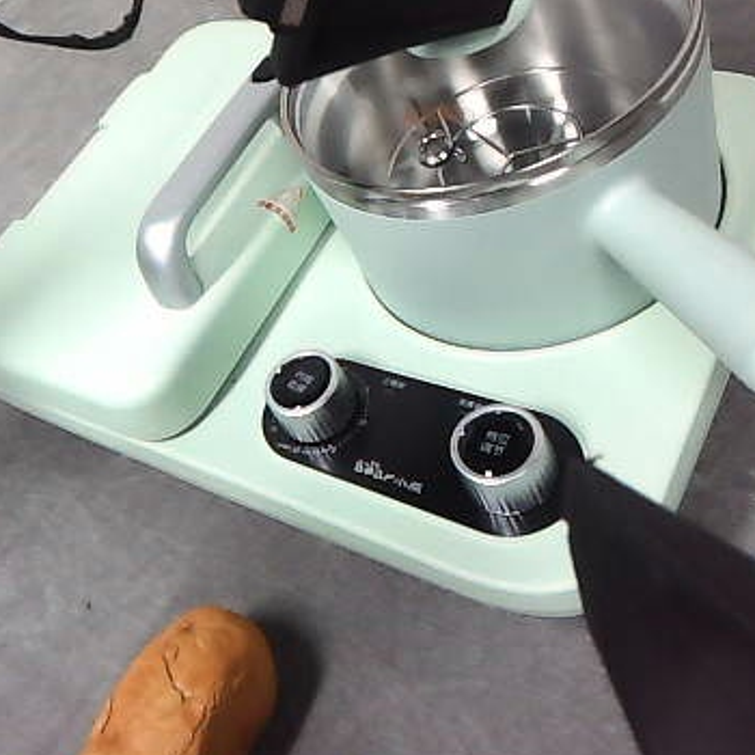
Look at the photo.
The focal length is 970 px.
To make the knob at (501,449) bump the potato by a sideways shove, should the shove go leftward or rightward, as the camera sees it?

leftward

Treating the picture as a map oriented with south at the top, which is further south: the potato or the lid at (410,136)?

the lid

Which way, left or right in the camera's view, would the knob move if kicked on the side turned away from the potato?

left

